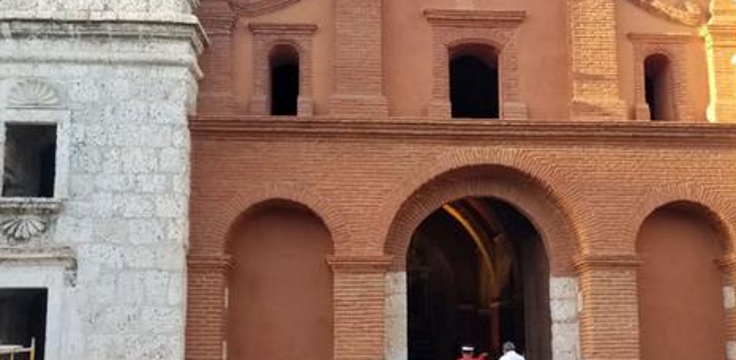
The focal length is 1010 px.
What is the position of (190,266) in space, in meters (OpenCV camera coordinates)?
(-2.37, 1.15, 13.48)

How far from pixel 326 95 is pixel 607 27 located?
4.21 metres

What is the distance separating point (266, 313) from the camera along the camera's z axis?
14.1m

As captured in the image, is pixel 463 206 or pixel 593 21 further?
pixel 463 206

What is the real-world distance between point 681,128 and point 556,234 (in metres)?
2.31

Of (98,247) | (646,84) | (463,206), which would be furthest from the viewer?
(463,206)

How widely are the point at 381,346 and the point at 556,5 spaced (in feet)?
18.7

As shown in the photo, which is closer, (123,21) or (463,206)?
(123,21)

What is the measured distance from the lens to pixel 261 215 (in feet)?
46.7

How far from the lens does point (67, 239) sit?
13036 mm

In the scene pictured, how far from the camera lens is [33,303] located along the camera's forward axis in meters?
14.5

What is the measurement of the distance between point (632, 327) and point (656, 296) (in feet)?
2.82

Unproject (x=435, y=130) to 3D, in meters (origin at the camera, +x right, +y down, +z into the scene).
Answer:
(0.94, -0.69, 14.05)

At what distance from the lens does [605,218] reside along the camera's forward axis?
13984 mm

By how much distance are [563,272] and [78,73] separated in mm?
7237

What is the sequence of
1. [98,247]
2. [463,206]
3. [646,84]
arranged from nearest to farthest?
[98,247], [646,84], [463,206]

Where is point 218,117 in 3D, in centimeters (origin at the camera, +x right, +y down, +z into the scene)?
(-203, -85, 1380)

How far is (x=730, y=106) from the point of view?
14.7 m

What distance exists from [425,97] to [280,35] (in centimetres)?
228

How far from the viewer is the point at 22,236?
42.5ft

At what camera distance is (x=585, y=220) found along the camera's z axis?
13953 millimetres

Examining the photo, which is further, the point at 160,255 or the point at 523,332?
the point at 523,332

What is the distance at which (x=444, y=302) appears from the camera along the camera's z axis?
2297 cm
